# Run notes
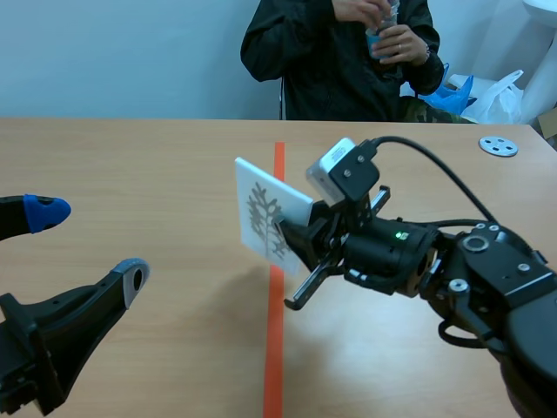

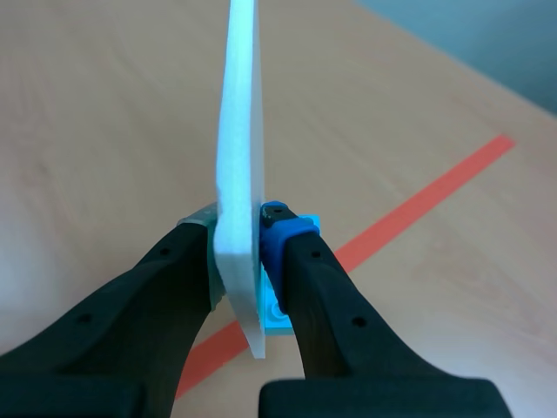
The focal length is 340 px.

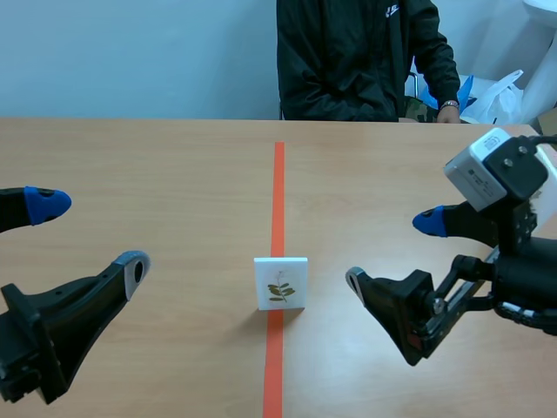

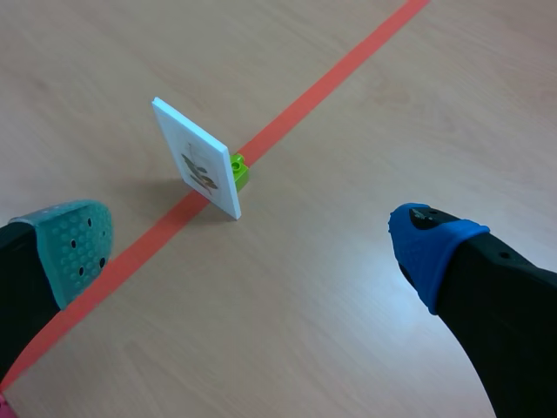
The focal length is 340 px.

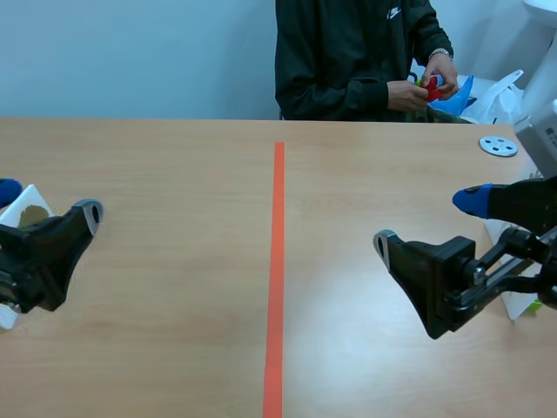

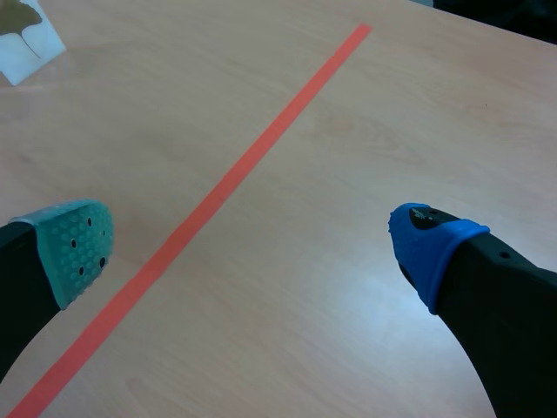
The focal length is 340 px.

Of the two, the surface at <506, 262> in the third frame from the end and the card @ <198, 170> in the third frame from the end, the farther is the card @ <198, 170> in the third frame from the end.
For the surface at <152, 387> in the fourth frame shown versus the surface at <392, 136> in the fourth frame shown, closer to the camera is the surface at <152, 387> in the fourth frame shown.
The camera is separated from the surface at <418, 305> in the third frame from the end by 265mm.
